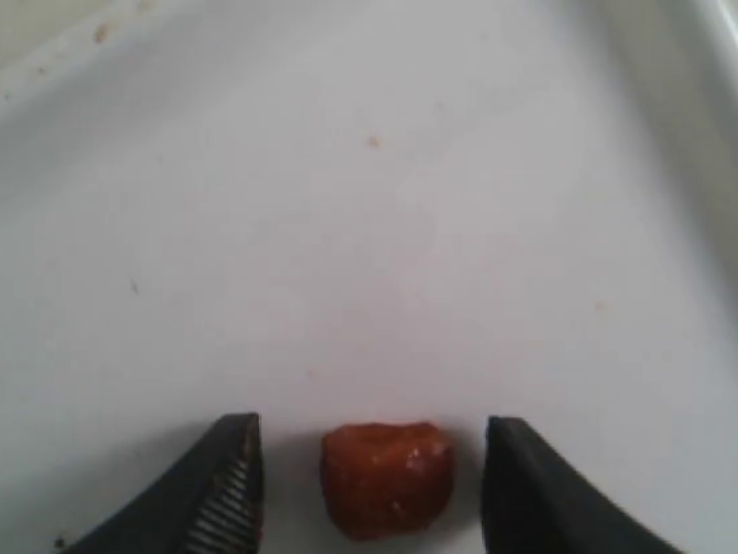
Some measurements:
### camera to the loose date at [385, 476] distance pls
0.111 meters.

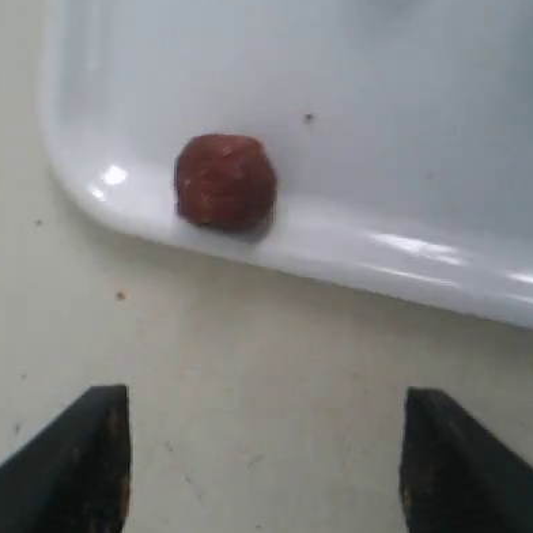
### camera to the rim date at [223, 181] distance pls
0.170 meters.

